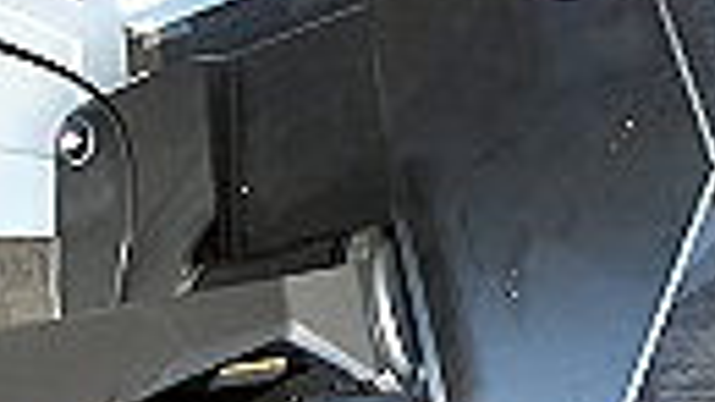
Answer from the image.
Operator: What's the z-distance of the surface at column 244, row 184 from the camera? [millimeters]
Robot: Approx. 522 mm.
Operator: What's the z-distance of the surface at column 508, row 184 from the camera? [millimeters]
Robot: Approx. 400 mm.
Operator: What's the z-distance of the surface at column 376, row 145 from the camera? [millimeters]
Robot: Approx. 478 mm.
Operator: What's the z-distance of the surface at column 310, row 96 from the camera? [millimeters]
Robot: Approx. 525 mm.
